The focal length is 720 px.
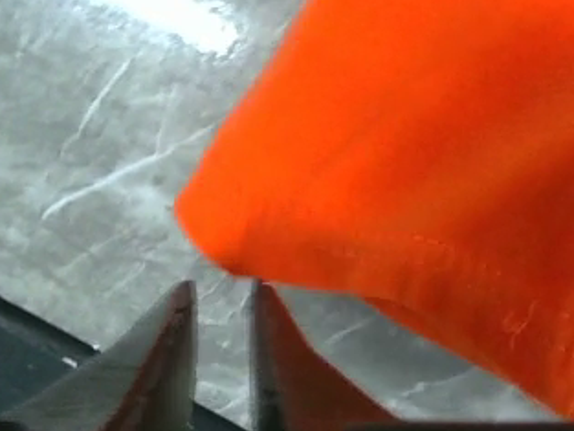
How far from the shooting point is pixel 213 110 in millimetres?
171

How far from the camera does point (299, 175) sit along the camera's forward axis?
167 millimetres

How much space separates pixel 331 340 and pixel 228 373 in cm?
3.1

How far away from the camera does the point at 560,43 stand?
0.149 m

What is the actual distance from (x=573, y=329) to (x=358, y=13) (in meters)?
0.086

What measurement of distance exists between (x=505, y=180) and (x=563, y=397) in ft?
0.181

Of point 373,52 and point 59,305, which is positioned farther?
point 59,305

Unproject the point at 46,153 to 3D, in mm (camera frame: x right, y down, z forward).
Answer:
(-61, -16, 180)

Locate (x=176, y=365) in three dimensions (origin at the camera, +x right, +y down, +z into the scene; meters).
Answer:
(-0.017, 0.023, 0.111)

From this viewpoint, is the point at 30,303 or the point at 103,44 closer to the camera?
the point at 103,44

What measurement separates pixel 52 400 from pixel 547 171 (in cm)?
11.6

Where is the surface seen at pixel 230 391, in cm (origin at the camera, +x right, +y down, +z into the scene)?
(-1.6, 4.9, 20.2)

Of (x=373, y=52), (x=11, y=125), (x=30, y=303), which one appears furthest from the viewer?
(x=30, y=303)

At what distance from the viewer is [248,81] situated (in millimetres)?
167

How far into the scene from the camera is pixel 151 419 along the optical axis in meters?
0.085

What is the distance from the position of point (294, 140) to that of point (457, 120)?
0.036 m

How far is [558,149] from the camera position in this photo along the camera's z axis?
157 millimetres

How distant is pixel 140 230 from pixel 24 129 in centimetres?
3.9

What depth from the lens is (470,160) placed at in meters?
0.161

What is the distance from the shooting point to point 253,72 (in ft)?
0.545

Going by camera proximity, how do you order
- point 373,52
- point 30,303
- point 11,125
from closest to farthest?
point 373,52 → point 11,125 → point 30,303

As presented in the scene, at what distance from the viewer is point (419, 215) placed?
0.548 feet
